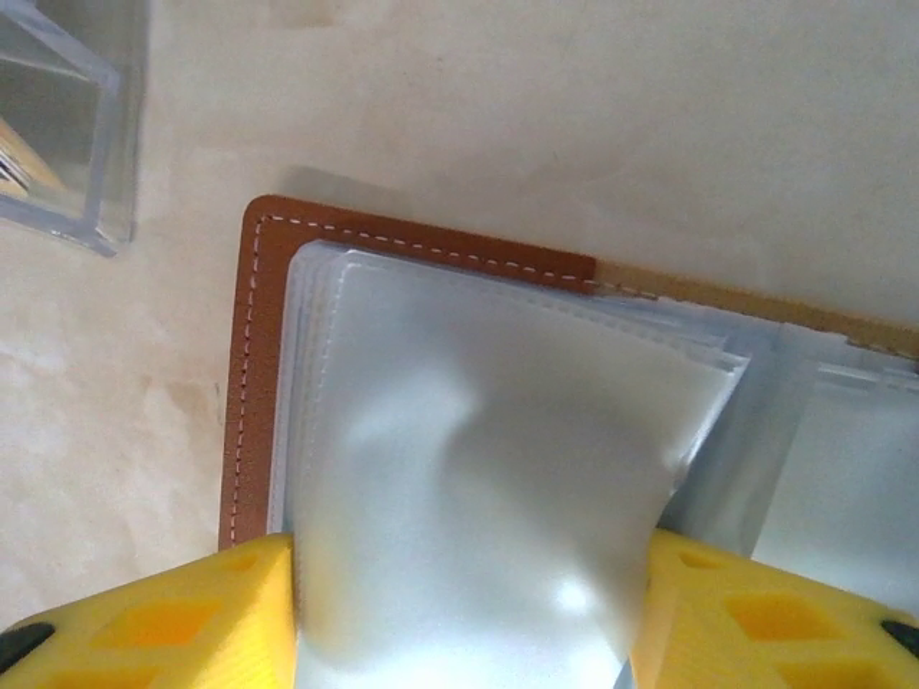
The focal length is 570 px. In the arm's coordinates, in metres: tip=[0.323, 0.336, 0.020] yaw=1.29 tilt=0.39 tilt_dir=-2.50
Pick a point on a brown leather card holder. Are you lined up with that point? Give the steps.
Brown leather card holder: at (256, 373)
Spot straight below the gripper: (463, 563)
Error right in the picture: about -0.042 m
Error up in the picture: about 0.027 m
Picture right, in the arm's axes = (cos(yaw), sin(yaw)) = (cos(1.29), sin(1.29)) = (0.277, 0.961)
Picture up, in the arm's axes = (-sin(yaw), cos(yaw)) = (-0.961, 0.277)
Move = error right * picture right + error up * picture up = -0.042 * (0.277, 0.961) + 0.027 * (-0.961, 0.277) = (-0.038, -0.033) m
New position = tip + move = (0.323, 0.336) + (-0.038, -0.033) = (0.285, 0.303) m
Length of the move = sqrt((-0.038)^2 + (-0.033)^2) = 0.050 m
Lined up (within 0.02 m)? 0.050 >= 0.02, so no
